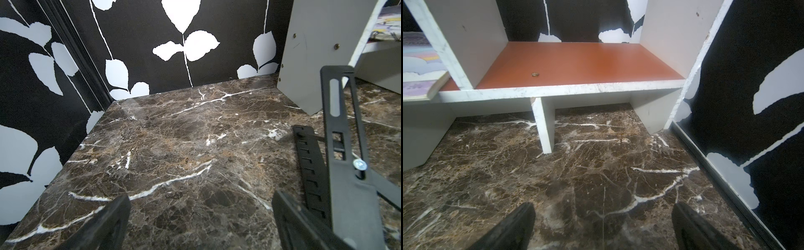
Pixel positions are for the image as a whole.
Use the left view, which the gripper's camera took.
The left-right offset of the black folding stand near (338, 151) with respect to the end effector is 13 centimeters to the right.
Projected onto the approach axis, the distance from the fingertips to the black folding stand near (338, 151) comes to 4 centimeters.
